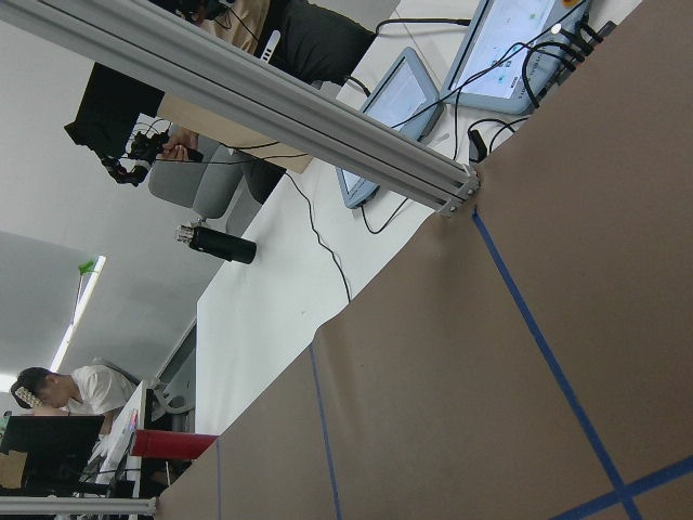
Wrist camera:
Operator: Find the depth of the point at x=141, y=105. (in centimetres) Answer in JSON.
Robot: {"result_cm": 114.2}
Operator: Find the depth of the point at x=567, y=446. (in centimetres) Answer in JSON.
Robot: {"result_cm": 46.6}
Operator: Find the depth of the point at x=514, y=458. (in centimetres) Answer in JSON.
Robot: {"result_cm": 50.7}
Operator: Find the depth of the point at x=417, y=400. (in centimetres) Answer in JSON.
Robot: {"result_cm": 64.1}
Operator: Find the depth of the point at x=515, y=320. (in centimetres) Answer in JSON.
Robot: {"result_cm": 55.0}
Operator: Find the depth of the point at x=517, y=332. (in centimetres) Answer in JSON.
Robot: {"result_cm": 54.5}
